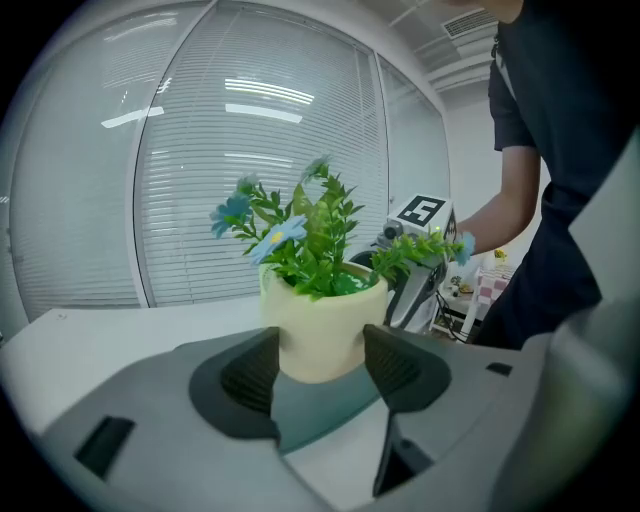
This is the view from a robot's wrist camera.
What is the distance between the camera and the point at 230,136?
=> 34.1 centimeters
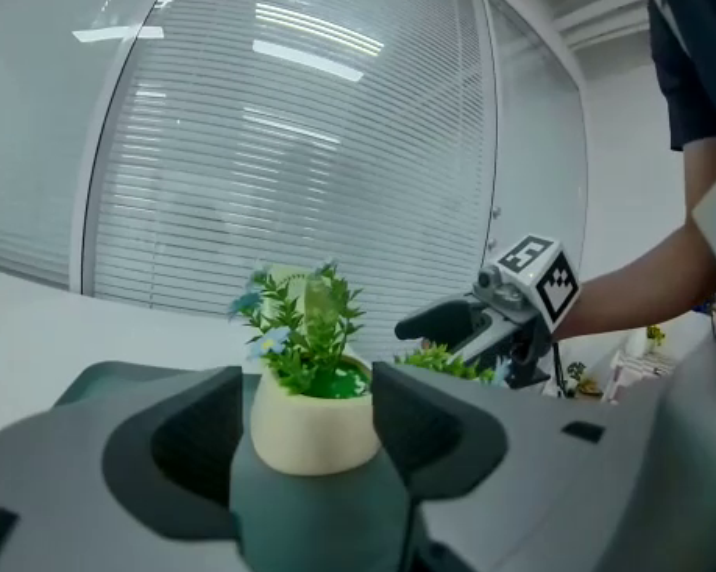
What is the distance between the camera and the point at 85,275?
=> 28.0 centimeters
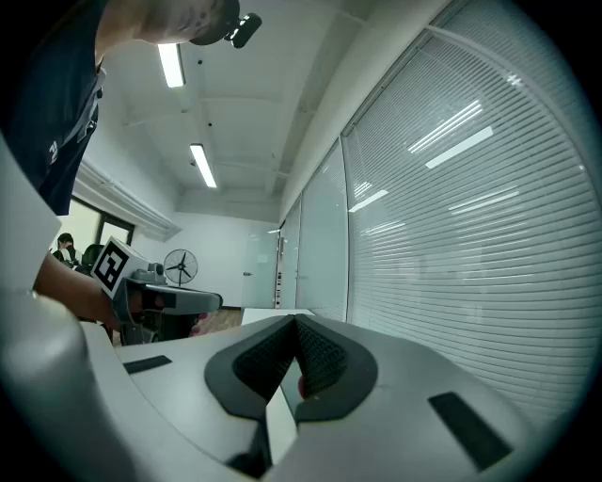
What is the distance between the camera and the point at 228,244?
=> 310.3 centimeters
